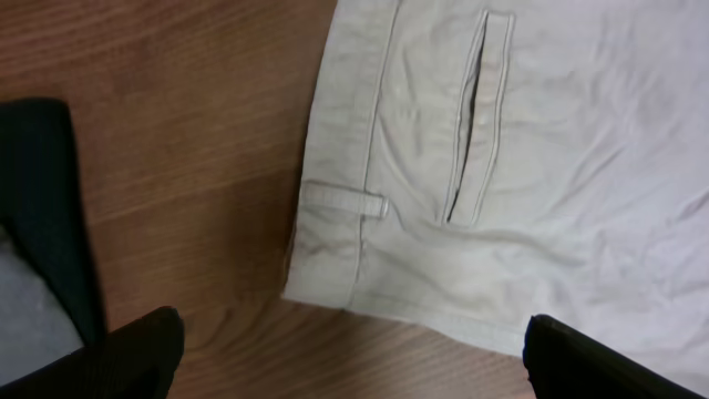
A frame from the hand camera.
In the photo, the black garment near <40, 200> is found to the left of the gripper.
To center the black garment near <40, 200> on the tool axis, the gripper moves 22 cm to the left and 4 cm down.
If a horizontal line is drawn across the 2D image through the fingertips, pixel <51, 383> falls below it.
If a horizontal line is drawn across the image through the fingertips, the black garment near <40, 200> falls above it.
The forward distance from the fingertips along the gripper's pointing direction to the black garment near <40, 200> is 15 cm.
